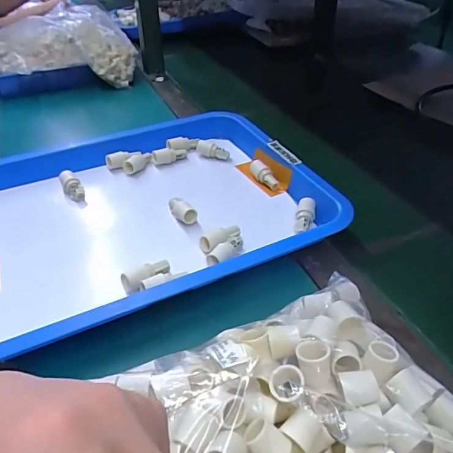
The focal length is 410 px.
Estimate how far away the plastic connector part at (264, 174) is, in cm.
56.2
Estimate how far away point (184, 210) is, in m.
0.493
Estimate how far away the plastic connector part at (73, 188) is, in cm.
54.8
